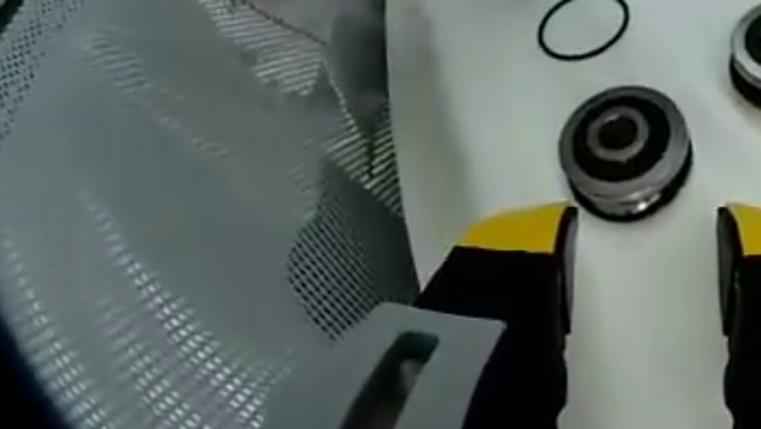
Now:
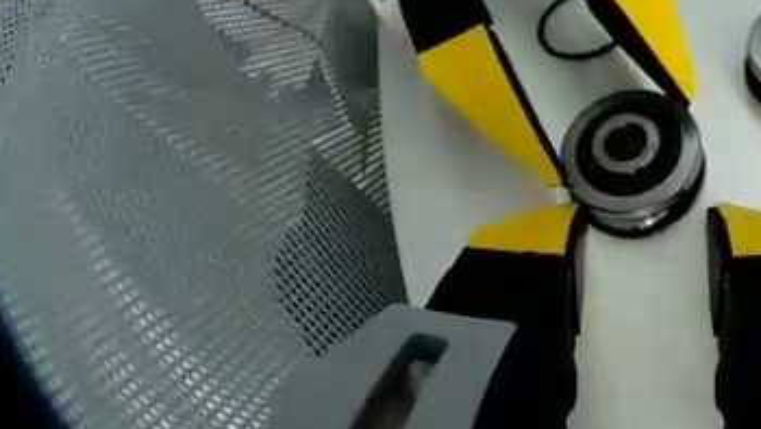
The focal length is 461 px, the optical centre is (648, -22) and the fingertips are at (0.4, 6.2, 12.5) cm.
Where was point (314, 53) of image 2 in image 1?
[320, 58]
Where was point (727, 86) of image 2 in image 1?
[710, 80]
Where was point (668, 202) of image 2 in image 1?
[658, 186]
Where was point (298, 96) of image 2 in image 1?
[306, 102]
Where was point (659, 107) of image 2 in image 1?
[649, 101]
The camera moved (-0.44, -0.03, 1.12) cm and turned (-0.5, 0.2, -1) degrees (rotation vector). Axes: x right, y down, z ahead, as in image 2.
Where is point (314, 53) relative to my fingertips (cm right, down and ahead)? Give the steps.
In image 1: (320, 58)
Lens distortion: too large to triangulate
Estimated depth ≈ 19.3 cm
Right of the camera ≈ -17.5 cm
Down from the camera ≈ 3.9 cm
Offset = (right, down, depth) − fingertips = (-17.5, 3.9, 19.3) − (0.4, 6.2, 12.5) = (-17.9, -2.3, 6.8) cm
Is that point where the fingertips would close? no
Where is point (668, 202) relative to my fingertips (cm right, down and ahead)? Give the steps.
In image 1: (658, 186)
Lens distortion: too large to triangulate
Estimated depth ≈ 11.1 cm
Right of the camera ≈ 0.5 cm
Down from the camera ≈ 5.9 cm
Offset = (right, down, depth) − fingertips = (0.5, 5.9, 11.1) − (0.4, 6.2, 12.5) = (0.1, -0.3, -1.4) cm
Is that point where the fingertips would close? yes
